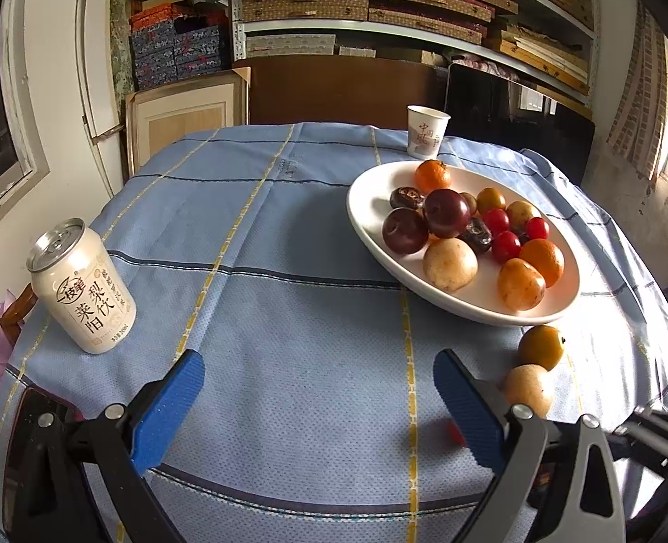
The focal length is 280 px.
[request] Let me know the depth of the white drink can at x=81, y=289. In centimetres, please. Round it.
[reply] 12 centimetres
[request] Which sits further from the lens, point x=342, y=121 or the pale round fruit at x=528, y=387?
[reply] point x=342, y=121
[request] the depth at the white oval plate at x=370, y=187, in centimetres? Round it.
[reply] 29 centimetres
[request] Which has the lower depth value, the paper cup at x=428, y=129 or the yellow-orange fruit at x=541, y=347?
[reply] the yellow-orange fruit
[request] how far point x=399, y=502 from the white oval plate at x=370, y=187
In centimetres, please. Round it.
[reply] 28 centimetres
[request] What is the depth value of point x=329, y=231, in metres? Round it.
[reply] 0.27 metres
